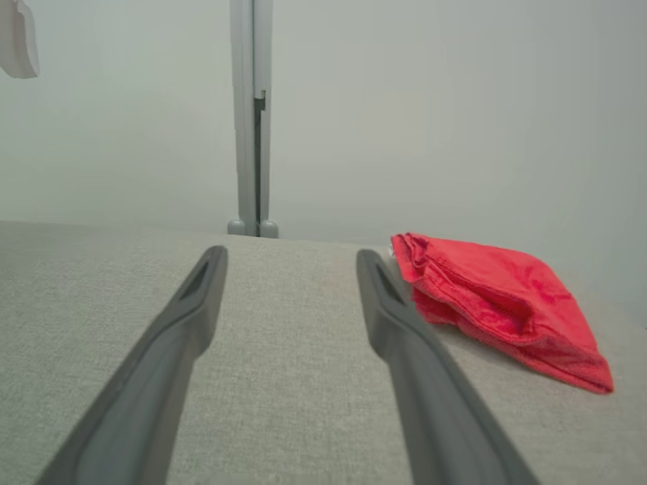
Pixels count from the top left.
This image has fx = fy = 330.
> Is the gap between the camera and the vertical post @ (251, 135) smaller than 35 cm? (yes/no)
no
> Depth of the spot at pixel (498, 187) from the viewer in cm? Number only.
63.1
> distance from camera to the spot at pixel (271, 448) in cm? Number only.
17.5
> How far is the spot at pixel (536, 396) from me, looking through this camera in cm? Number only.
22.8
> Tell me how far into the scene the spot at pixel (635, 351) sits, measured from the camera. Answer in cm. Number only.
28.6
> Estimate the distance from the camera to the spot at pixel (89, 89). Answer in cm. Number only.
54.2
> What depth would a depth sensor at the camera report for the spot at pixel (393, 137) in cm? Number only.
58.9
